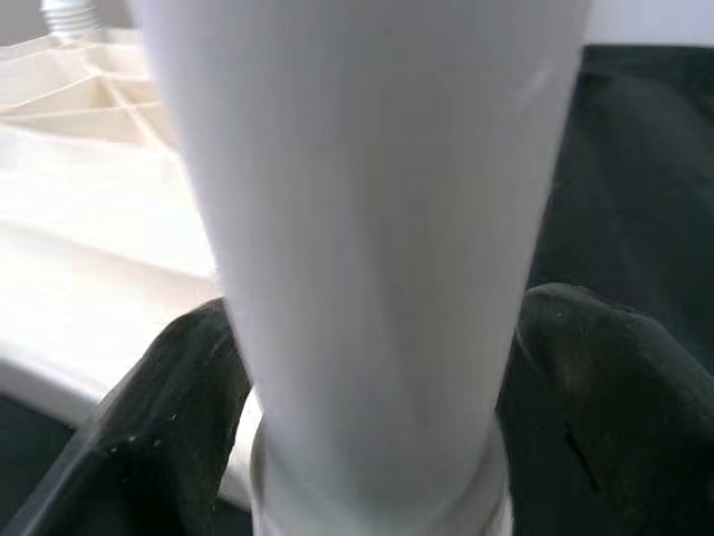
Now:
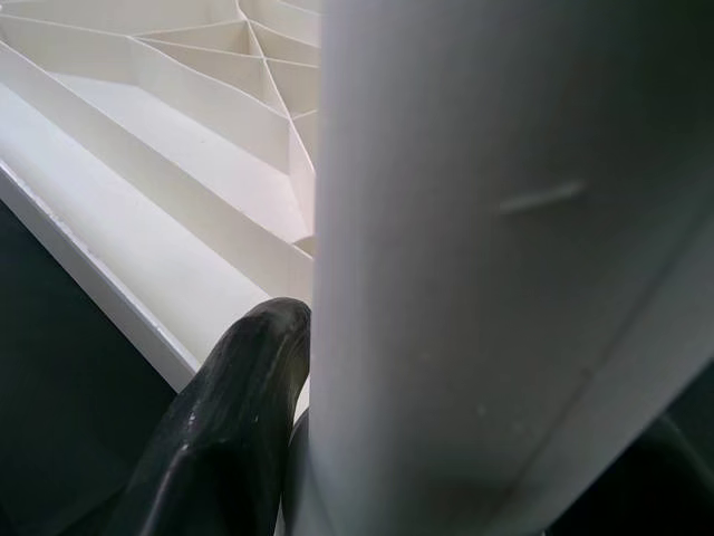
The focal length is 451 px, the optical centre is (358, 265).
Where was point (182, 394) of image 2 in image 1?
on the gripper
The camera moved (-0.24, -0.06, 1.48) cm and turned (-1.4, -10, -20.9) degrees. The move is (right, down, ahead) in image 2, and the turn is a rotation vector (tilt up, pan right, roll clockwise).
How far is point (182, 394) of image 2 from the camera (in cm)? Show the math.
Match in image 1: it moves with the camera, so can't triangulate
Depth by eye ~ 6.4 cm
